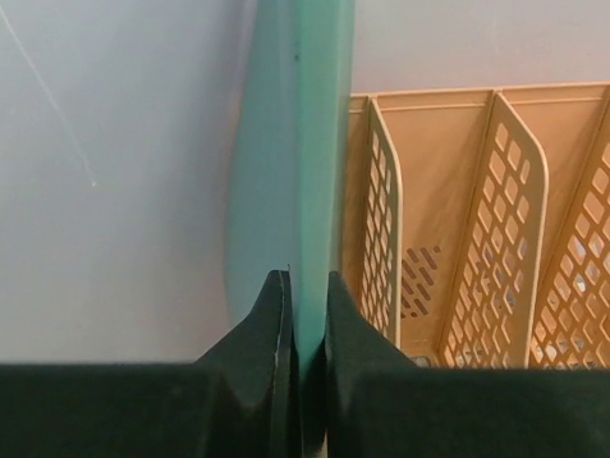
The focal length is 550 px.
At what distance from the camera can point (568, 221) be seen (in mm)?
411

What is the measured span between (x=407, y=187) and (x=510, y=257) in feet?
0.278

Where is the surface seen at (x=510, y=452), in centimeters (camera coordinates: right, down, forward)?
(1.2, 1.2, 3.1)

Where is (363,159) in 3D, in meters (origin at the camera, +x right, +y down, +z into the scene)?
(0.038, -0.045, 0.350)

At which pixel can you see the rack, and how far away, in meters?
(568, 228), 0.412 meters

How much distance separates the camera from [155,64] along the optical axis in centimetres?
30.1

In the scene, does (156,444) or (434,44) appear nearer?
(156,444)

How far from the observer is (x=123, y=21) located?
0.923ft

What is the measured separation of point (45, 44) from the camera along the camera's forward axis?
27.7 centimetres

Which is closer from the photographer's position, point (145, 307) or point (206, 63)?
point (206, 63)

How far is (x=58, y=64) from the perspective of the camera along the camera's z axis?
0.936 ft

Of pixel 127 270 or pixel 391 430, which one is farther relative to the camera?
pixel 127 270

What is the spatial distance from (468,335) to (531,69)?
8.10 inches

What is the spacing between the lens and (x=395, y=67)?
1.150 feet

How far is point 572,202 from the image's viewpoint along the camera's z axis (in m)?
0.402

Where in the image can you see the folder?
[312, 87]

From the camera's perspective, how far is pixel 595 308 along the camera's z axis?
395 mm

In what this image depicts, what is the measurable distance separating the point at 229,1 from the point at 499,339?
0.273 m

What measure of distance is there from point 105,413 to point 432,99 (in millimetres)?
333
